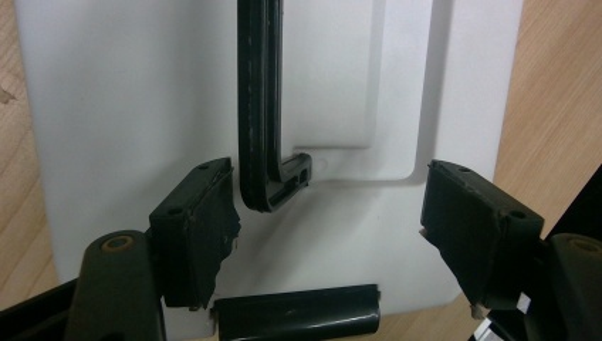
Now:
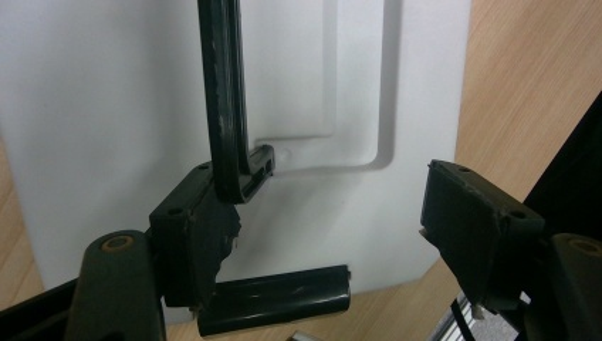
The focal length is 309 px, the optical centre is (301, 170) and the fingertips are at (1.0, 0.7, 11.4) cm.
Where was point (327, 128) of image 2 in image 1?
[367, 139]
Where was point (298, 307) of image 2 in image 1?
[325, 327]
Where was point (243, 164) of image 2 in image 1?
[273, 170]
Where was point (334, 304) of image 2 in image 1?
[362, 325]
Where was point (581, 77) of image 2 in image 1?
out of view
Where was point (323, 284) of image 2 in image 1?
[351, 304]
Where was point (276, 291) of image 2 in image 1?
[301, 309]
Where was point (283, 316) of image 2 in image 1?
[308, 335]
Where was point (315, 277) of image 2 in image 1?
[343, 296]
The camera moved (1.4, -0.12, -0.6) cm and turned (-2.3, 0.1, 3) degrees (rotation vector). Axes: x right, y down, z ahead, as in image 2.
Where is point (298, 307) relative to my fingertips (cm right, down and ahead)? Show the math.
Match in image 1: (325, 327)
Lens distortion: small
With the camera's turn undone = (325, 327) rotated by (2.3, -0.1, -3) degrees = (332, 310)
Parallax in x = 332 - 298 = 34 px
Pixels from centre = 332 - 301 = 31 px
Depth = (focal length * move right - pixels from centre * move ahead) / parallax = (309 * 1.4 - 31 * (-0.6)) / 34 = (432.6 - (-18.6)) / 34 = 451.2 / 34 = 13.3 cm
Right of the camera = (x - centre x) * depth / focal length = (298 - 301) * 13.3 / 309 = -0.1 cm
Down from the camera = (y - centre y) * depth / focal length = (307 - 170) * 13.3 / 309 = 5.9 cm
From the fingertips = (right, down, depth) - fingertips = (-0.1, 5.9, 13.3) - (1.0, 0.7, 11.4) = (-1.1, 5.2, 1.9) cm
Between the fingers? no
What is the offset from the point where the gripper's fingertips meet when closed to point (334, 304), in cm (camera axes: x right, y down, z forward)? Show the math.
Match in image 1: (362, 325)
Lens distortion: small
With the camera's turn undone = (362, 325) rotated by (2.3, -0.1, -3) degrees = (368, 306)
Parallax in x = 368 - 334 = 34 px
Pixels from centre = 368 - 301 = 67 px
Depth = (focal length * move right - pixels from centre * move ahead) / parallax = (309 * 1.4 - 67 * (-0.6)) / 34 = (432.6 - (-40.2)) / 34 = 472.8 / 34 = 13.9 cm
Right of the camera = (x - centre x) * depth / focal length = (334 - 301) * 13.9 / 309 = 1.5 cm
Down from the camera = (y - centre y) * depth / focal length = (304 - 170) * 13.9 / 309 = 6.0 cm
From the fingertips = (right, down, depth) - fingertips = (1.5, 6.0, 13.9) - (1.0, 0.7, 11.4) = (0.5, 5.3, 2.5) cm
Between the fingers? no
